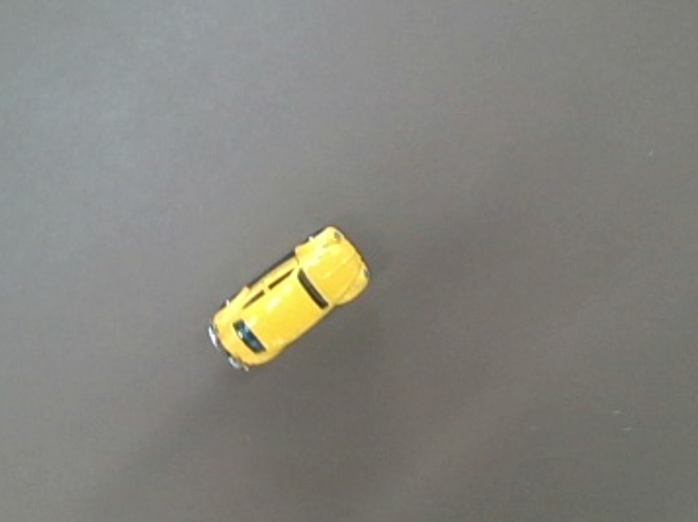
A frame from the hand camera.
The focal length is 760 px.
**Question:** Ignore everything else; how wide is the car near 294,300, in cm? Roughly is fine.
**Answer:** 4 cm

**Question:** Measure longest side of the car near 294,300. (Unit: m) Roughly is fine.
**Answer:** 0.11 m

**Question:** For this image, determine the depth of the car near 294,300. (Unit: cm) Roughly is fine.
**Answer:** 48 cm

